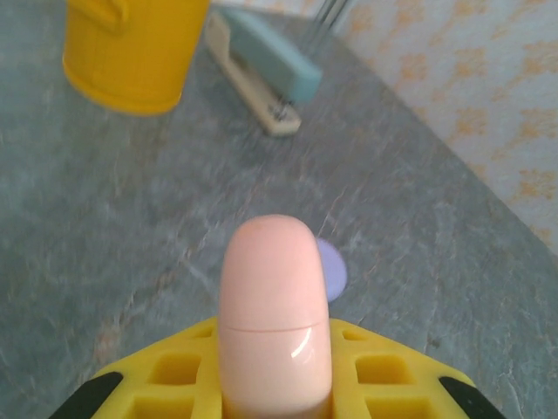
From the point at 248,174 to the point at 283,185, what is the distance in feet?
0.11

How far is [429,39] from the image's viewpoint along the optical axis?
22.99 inches

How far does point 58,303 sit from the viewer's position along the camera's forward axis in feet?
0.55

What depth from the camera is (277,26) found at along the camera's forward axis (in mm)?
512

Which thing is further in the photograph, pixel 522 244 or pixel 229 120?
pixel 522 244

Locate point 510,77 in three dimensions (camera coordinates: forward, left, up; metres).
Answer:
(0.524, -0.363, 0.205)

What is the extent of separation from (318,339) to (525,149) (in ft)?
2.06

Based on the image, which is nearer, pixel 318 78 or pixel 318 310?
pixel 318 310

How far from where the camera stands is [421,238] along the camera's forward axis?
35.4 centimetres

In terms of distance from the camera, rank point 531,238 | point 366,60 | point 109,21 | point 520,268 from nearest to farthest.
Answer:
1. point 109,21
2. point 520,268
3. point 531,238
4. point 366,60

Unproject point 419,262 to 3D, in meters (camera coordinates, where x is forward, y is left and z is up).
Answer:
(0.327, -0.139, -0.050)

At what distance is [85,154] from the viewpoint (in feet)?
0.73

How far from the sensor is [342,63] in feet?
1.80

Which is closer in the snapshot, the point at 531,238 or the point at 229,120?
the point at 229,120

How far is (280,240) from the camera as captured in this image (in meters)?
0.07

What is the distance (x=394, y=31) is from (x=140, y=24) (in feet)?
1.79

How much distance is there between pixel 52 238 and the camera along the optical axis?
183 mm

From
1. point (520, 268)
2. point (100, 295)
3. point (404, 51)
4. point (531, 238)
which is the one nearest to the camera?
point (100, 295)

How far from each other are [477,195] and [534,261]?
0.365ft

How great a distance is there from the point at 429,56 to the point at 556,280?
401 millimetres

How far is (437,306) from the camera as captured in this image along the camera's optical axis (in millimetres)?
300

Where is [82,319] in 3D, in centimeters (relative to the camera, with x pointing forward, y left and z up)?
(16.7, 9.5, -5.3)

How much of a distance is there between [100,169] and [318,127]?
24.4cm
